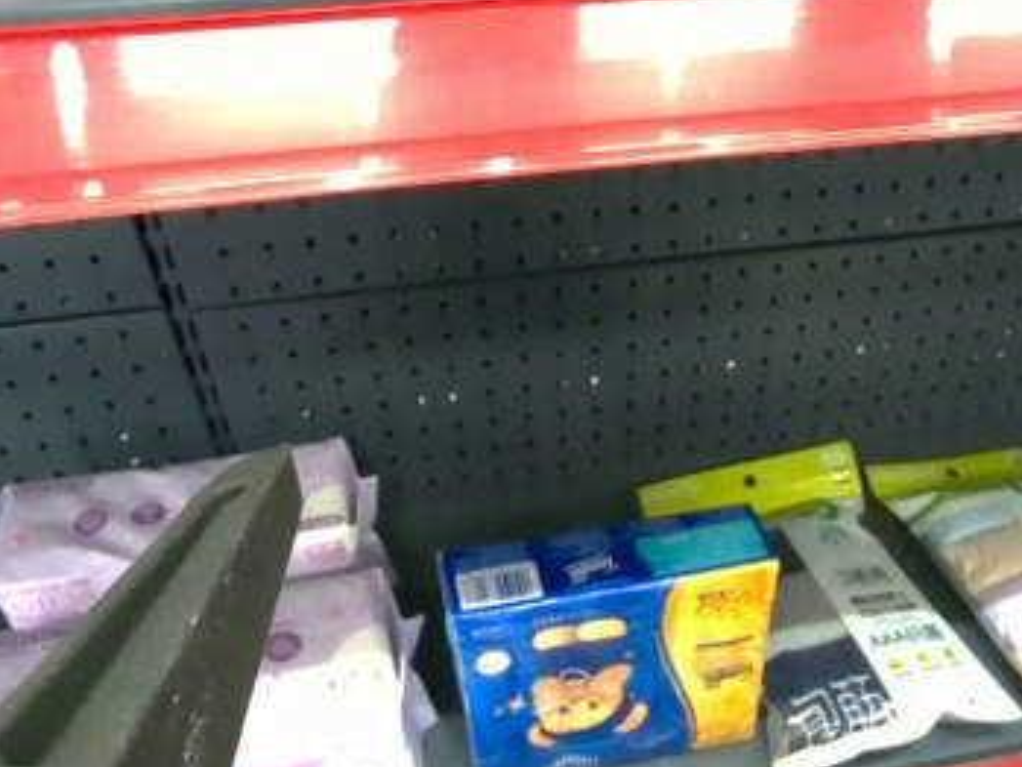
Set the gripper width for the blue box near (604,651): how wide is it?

161 millimetres

